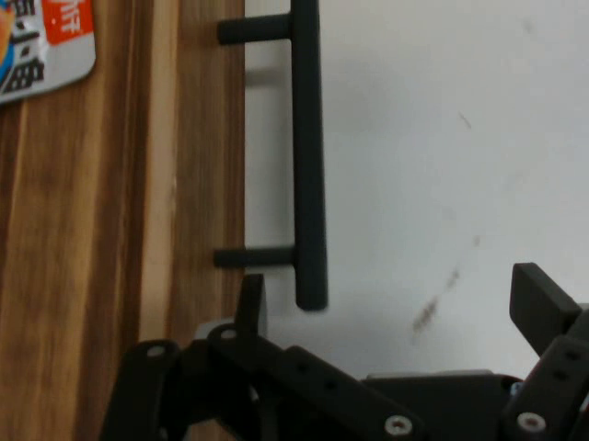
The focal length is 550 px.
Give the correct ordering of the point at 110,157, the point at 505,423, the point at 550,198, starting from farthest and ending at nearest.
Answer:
1. the point at 550,198
2. the point at 110,157
3. the point at 505,423

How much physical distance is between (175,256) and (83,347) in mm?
46

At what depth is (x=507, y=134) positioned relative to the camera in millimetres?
320

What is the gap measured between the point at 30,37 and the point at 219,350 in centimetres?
18.0

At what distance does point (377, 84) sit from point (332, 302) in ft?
0.45

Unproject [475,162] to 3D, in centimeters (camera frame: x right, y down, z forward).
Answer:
(10.3, -3.3, 31.9)

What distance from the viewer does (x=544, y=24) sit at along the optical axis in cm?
33.3

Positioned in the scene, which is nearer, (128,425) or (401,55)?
(128,425)

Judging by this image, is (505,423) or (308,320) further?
(308,320)

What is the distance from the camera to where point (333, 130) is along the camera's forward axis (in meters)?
0.34

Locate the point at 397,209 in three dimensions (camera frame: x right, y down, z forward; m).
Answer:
(0.059, -0.006, 0.322)

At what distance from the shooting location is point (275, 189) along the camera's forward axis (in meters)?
0.34

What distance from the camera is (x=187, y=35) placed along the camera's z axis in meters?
0.26

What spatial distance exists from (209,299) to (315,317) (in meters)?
0.08

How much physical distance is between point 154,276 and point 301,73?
0.447 ft

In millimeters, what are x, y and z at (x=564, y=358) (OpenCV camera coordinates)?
(53, 28, 111)

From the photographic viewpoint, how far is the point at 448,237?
31.1cm

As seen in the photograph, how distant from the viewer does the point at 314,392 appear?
0.343ft

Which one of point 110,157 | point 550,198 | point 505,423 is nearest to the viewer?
point 505,423

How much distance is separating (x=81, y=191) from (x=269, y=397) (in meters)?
0.14

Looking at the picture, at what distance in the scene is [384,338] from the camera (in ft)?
1.00

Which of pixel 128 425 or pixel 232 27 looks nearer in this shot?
pixel 128 425

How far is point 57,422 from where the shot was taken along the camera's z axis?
0.636ft
